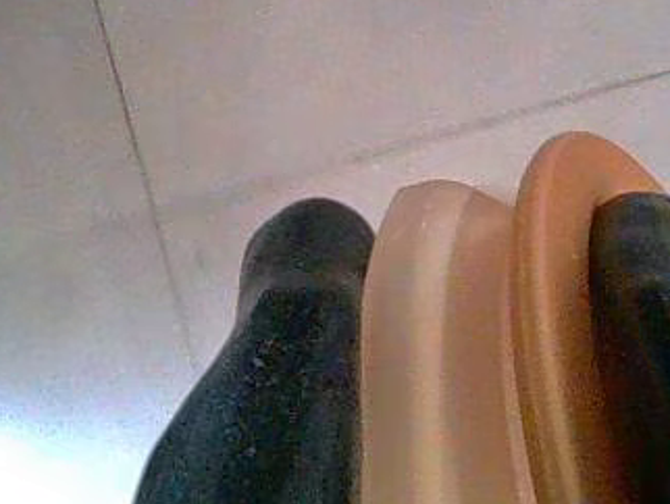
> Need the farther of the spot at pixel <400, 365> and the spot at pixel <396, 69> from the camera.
spot at pixel <396, 69>
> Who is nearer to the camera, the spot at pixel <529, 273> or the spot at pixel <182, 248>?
spot at pixel <529, 273>
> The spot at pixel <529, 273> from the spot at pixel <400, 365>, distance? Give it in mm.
16
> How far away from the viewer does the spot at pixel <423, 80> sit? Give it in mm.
653
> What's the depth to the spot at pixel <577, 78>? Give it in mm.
621
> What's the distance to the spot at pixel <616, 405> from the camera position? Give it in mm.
74
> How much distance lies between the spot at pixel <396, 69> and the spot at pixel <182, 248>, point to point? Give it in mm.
240
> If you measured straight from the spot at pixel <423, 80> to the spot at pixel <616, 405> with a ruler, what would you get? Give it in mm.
599
